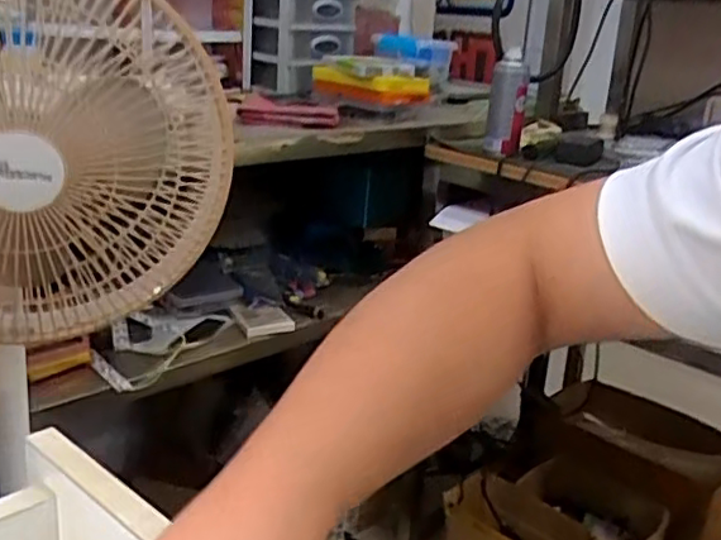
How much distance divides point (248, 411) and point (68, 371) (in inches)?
24.43

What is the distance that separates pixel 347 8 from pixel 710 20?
0.693 meters

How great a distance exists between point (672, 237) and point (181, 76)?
85.3 centimetres

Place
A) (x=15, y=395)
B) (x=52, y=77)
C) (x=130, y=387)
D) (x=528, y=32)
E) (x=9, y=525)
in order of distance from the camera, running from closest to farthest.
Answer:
(x=9, y=525) < (x=52, y=77) < (x=15, y=395) < (x=130, y=387) < (x=528, y=32)

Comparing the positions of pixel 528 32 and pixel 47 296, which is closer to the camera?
pixel 47 296

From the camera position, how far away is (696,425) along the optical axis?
1.435 m

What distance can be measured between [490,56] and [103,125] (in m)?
1.774

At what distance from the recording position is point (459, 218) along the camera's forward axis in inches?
44.96

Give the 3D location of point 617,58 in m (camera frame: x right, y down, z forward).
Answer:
(0.469, -0.385, 1.339)

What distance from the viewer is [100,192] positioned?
23.12 inches

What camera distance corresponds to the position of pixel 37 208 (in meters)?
0.564

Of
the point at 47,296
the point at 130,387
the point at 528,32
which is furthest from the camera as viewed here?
the point at 528,32

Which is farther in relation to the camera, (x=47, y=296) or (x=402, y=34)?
(x=402, y=34)

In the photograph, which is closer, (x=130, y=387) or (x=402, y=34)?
(x=130, y=387)

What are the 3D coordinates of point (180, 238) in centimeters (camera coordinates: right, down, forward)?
(-15.7, -2.8, 64.5)

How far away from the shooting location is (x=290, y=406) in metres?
0.302

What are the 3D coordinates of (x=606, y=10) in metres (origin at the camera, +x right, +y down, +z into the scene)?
(0.447, -0.471, 1.334)

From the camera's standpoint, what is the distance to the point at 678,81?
138.0 centimetres

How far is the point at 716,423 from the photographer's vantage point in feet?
4.661

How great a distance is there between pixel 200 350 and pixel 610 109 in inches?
34.45

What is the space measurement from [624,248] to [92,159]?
16.02 inches

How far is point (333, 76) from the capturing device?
1171mm

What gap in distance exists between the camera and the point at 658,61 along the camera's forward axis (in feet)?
4.422
